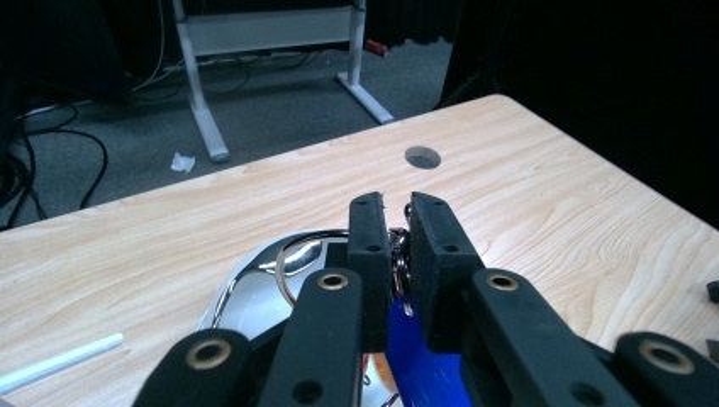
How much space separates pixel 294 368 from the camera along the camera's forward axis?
51 millimetres

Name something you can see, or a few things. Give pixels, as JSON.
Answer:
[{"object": "bowl", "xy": [255, 287]}, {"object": "tube", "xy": [60, 360]}]
